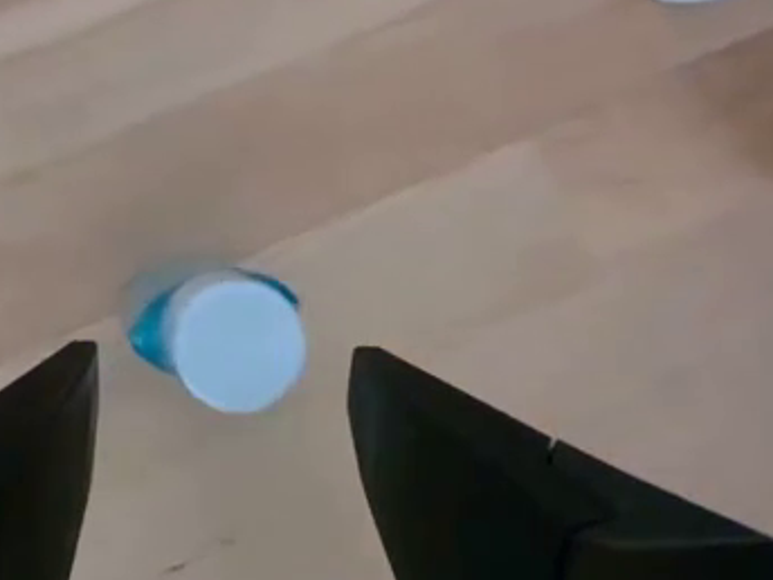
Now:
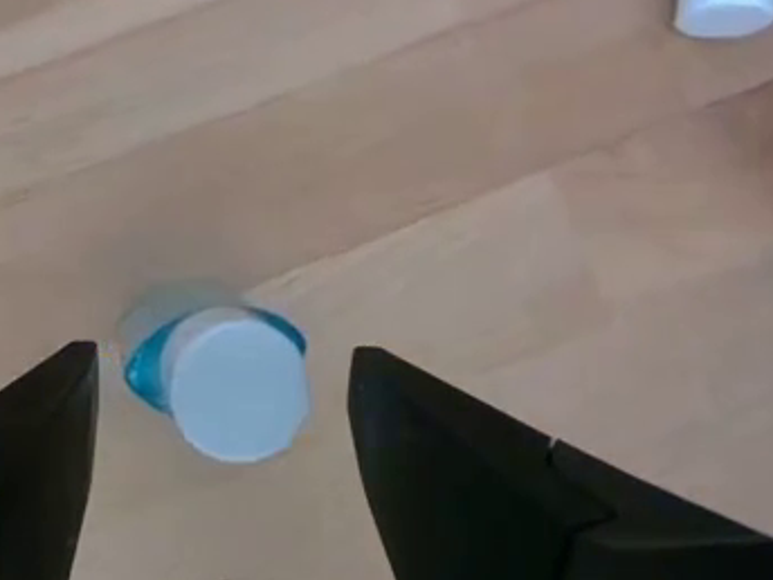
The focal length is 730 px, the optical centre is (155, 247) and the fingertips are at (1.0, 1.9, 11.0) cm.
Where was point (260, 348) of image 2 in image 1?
[255, 306]
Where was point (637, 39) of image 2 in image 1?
[612, 6]
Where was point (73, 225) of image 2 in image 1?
[80, 201]
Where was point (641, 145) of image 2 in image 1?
[620, 108]
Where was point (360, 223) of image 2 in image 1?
[355, 190]
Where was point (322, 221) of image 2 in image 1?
[316, 189]
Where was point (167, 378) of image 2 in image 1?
[170, 339]
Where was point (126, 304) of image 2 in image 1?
[132, 274]
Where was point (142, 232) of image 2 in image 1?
[146, 206]
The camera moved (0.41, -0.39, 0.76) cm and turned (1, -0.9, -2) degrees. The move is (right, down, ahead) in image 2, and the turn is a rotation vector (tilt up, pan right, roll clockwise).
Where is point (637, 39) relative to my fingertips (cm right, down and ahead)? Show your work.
Match in image 1: (612, 6)
Lens distortion: small
With the camera's turn undone = (612, 6) rotated by (-1, 0.9, 2) degrees = (634, 34)
Disparity in y = 34 - 39 = -5 px, too small to triangulate
Depth ~ 21.1 cm
Right of the camera ~ 14.1 cm
Down from the camera ~ -6.1 cm
Offset = (right, down, depth) - fingertips = (14.1, -6.1, 21.1) - (1.0, 1.9, 11.0) = (13.1, -8.0, 10.1) cm
Between the fingers? no
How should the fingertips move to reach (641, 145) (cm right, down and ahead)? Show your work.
Match in image 1: (620, 108)
Lens distortion: small
With the camera's turn undone = (620, 108) rotated by (-1, 0.9, 2) degrees = (639, 136)
Disparity in y = 136 - 145 = -9 px, too small to triangulate
Depth ~ 21.0 cm
Right of the camera ~ 14.2 cm
Down from the camera ~ -3.0 cm
Offset = (right, down, depth) - fingertips = (14.2, -3.0, 21.0) - (1.0, 1.9, 11.0) = (13.2, -4.9, 10.0) cm
Between the fingers? no
